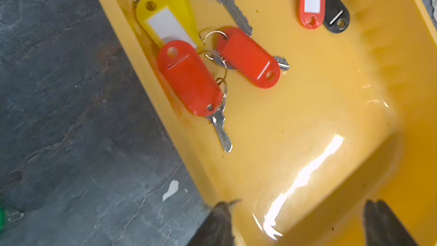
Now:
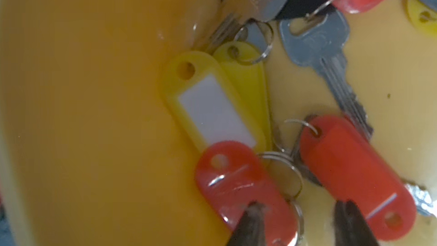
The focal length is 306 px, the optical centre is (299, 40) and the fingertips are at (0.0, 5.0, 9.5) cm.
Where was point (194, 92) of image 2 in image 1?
[156, 16]
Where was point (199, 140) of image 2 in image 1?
[160, 42]
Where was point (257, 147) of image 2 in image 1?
[191, 43]
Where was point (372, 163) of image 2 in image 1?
[255, 47]
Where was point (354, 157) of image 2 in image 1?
[246, 45]
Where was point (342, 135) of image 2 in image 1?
[239, 35]
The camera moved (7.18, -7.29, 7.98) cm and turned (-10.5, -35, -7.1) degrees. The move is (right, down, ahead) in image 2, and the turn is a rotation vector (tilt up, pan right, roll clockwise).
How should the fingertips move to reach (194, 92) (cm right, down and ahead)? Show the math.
In image 1: (156, 16)
Lens distortion: small
With the camera's turn undone = (156, 16) rotated by (10.5, 35, 7.1) degrees = (359, -45)
Parallax in x = 359 - 194 = 165 px
Pixels from centre = 359 - 299 = 60 px
Depth = (focal length × move right - pixels from centre × move ahead) / parallax = (306 × 7.18 - 60 × 7.98) / 165 = (2197.08 - 478.8) / 165 = 1718.28 / 165 = 10.4 cm
Right of the camera ≈ -3.6 cm
Down from the camera ≈ 1.6 cm
Offset = (right, down, depth) - fingertips = (-3.6, 1.6, 10.4) - (0.0, 5.0, 9.5) = (-3.6, -3.4, 0.9) cm
Is that point where the fingertips would close? no
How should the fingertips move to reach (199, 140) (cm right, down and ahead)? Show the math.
In image 1: (160, 42)
Lens distortion: small
With the camera's turn undone = (160, 42) rotated by (10.5, 35, 7.1) degrees = (360, -19)
Parallax in x = 360 - 199 = 161 px
Pixels from centre = 360 - 299 = 61 px
Depth = (focal length × move right - pixels from centre × move ahead) / parallax = (306 × 7.18 - 61 × 7.98) / 161 = (2197.08 - 486.78) / 161 = 1710.3 / 161 = 10.6 cm
Right of the camera ≈ -3.4 cm
Down from the camera ≈ 3.2 cm
Offset = (right, down, depth) - fingertips = (-3.4, 3.2, 10.6) - (0.0, 5.0, 9.5) = (-3.4, -1.8, 1.1) cm
Is that point where the fingertips would close? no
